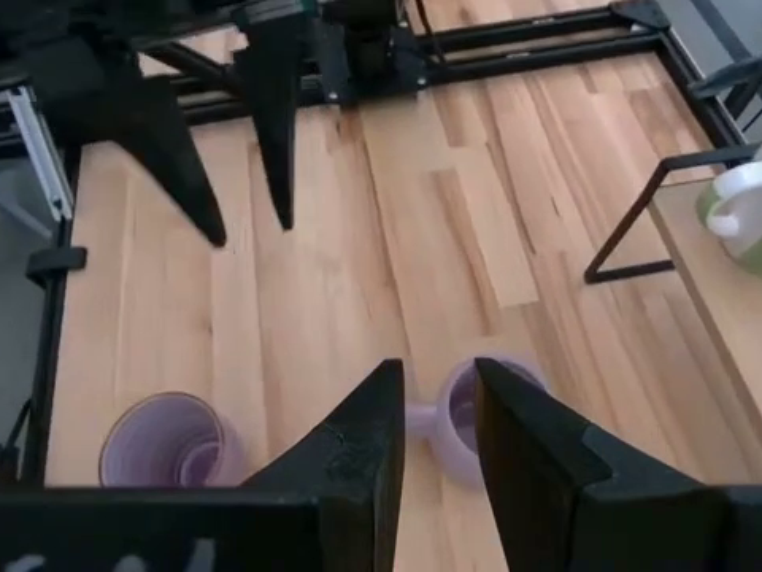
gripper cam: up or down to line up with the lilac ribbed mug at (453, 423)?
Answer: Down in the wrist-cam view.
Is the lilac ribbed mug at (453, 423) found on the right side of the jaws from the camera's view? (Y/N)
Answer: Y
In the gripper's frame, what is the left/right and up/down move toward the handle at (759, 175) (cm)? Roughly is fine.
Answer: The move is 19 centimeters to the right and 1 centimeter up.
